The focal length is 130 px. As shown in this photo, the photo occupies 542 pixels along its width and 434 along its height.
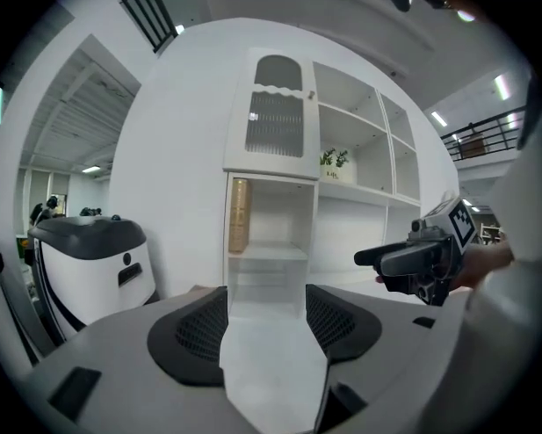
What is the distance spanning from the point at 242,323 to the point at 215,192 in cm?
62.3

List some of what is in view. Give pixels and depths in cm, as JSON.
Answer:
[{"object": "tan book", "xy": [240, 215], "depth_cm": 38.1}]

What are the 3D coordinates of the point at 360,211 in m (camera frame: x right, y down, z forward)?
(0.548, -0.037, 0.726)

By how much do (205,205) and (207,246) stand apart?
0.23 meters

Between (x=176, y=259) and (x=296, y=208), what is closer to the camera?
(x=296, y=208)

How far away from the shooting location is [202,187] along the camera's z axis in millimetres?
676

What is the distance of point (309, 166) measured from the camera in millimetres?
394

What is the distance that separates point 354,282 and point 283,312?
54.9 cm

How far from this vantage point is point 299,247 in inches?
19.98

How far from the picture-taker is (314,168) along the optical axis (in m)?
0.40

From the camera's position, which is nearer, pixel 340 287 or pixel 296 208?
pixel 296 208

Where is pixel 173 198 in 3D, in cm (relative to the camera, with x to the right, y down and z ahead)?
(-56.6, -10.8, 66.4)

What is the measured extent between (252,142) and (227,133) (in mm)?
81

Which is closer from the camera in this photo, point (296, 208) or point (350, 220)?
point (296, 208)

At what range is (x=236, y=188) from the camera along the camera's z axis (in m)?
0.38

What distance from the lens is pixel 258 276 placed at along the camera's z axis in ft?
2.09

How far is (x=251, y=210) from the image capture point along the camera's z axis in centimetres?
64.1

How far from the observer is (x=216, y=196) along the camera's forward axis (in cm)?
68.6
